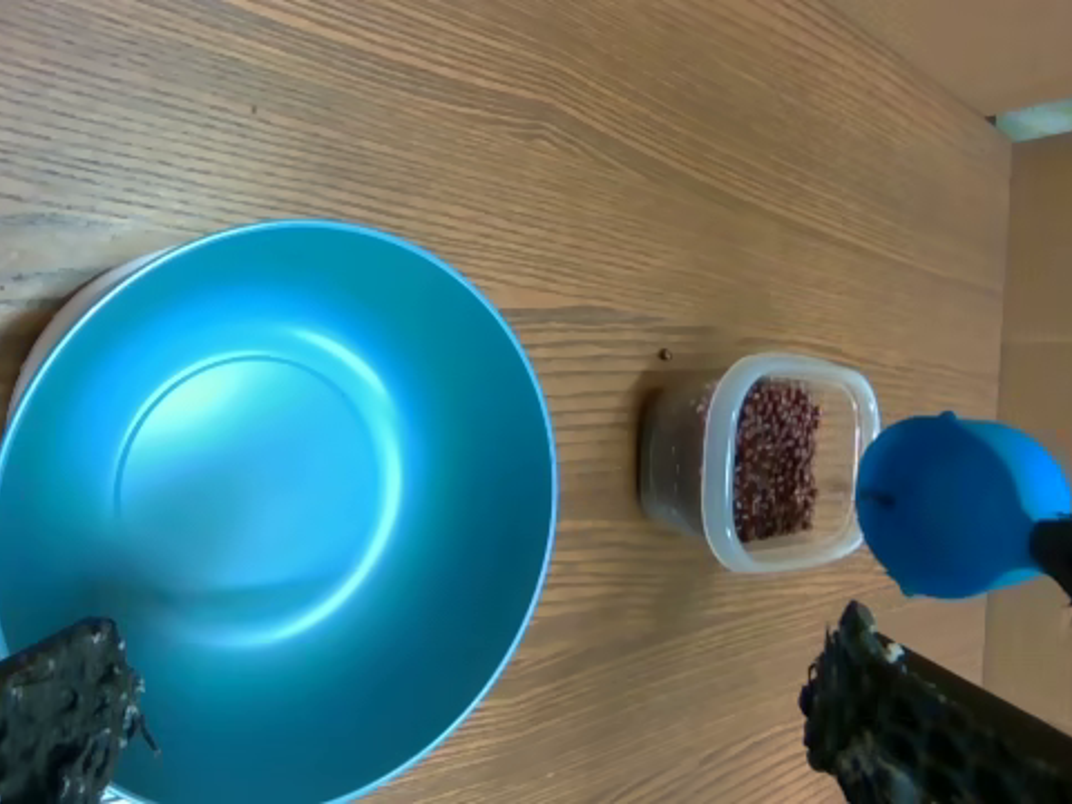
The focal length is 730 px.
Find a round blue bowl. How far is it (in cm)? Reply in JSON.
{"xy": [273, 492], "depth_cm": 26.3}
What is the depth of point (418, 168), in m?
0.336
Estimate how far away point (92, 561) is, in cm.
21.9
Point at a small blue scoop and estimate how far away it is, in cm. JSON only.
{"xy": [963, 483], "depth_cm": 32.6}
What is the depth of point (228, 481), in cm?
25.4
